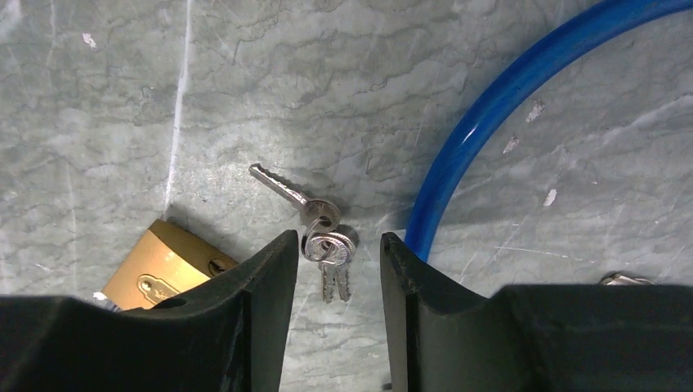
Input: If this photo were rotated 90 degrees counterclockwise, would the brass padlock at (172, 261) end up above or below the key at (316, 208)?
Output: below
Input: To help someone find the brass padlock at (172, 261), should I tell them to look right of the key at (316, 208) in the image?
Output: no
